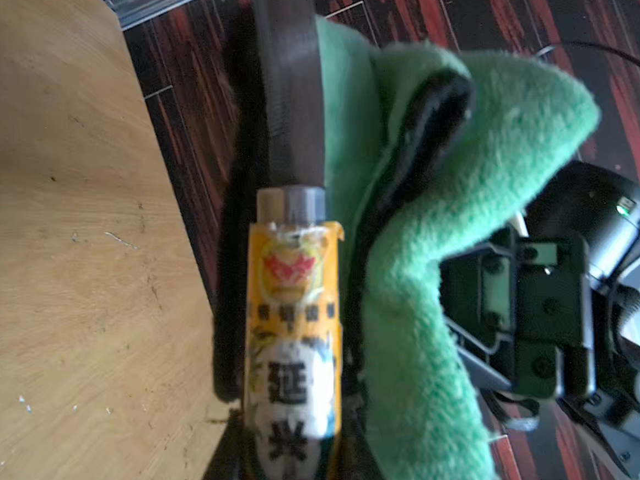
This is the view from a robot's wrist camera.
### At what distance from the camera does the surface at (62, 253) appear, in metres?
~0.285 m

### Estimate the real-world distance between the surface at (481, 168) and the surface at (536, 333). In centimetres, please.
~9.7 cm

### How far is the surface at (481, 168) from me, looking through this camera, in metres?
~0.100 m

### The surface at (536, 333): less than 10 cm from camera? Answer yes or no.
no

